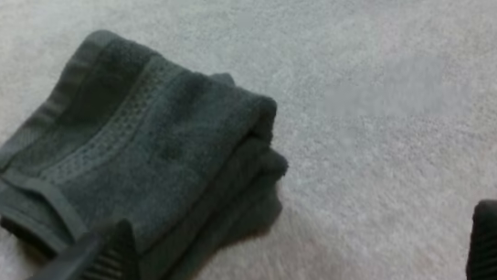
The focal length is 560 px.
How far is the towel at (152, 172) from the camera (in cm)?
38.2
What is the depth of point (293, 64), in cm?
47.3
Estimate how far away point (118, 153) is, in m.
0.354
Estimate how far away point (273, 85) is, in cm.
45.9
